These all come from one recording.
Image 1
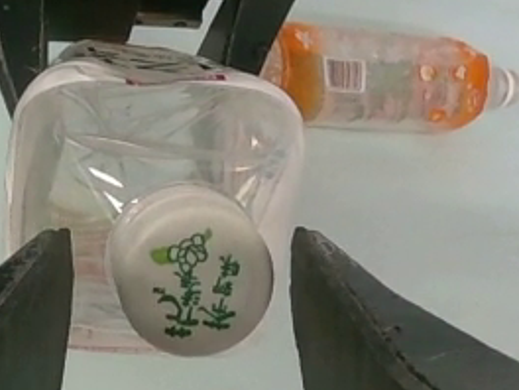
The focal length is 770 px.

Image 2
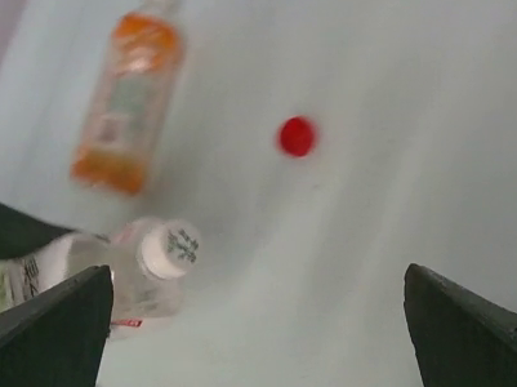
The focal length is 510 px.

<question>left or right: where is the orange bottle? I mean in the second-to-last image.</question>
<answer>right</answer>
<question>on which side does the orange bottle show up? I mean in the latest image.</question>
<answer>left</answer>
